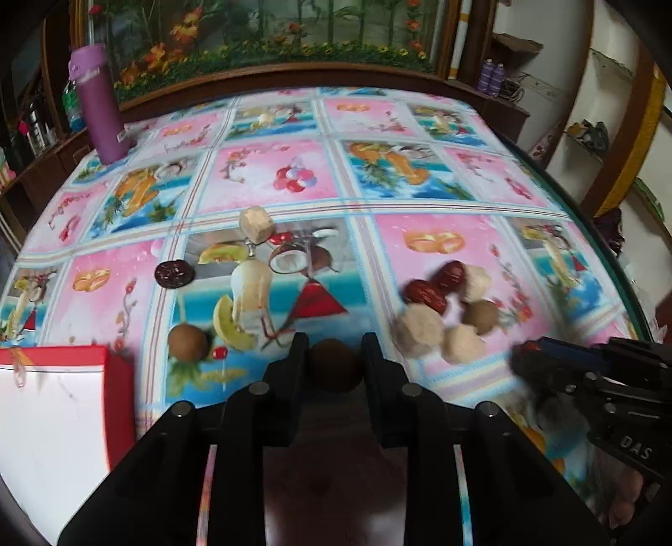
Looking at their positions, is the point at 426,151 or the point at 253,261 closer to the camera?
the point at 253,261

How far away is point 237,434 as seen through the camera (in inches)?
2.28

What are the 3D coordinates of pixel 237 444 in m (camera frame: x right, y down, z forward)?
(-0.025, 0.044, 0.054)

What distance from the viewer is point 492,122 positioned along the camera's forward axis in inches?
39.97

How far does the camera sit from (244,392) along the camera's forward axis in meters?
0.08

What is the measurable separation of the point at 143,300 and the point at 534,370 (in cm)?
25.2

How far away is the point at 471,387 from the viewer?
12.3cm

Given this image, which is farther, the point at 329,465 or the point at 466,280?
the point at 466,280

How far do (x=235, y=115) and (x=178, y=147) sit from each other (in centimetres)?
11.3

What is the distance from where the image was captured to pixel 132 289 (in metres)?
0.15

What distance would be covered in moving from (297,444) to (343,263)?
112 millimetres

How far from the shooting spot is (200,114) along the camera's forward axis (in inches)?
13.41

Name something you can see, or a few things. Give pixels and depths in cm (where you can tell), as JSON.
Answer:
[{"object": "pale chunk", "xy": [255, 224], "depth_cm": 16.1}, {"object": "dark wrinkled fruit", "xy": [174, 274], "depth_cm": 14.1}, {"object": "round brown fruit", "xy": [334, 365], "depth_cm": 10.7}, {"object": "purple bottle", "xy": [101, 107]}]

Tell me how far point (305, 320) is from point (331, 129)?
26.7cm

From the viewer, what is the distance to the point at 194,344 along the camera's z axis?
0.12m

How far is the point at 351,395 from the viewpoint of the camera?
12.0 cm

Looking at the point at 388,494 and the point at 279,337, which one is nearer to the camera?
the point at 388,494

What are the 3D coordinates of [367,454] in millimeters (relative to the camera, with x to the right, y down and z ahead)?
(17, 85, 102)
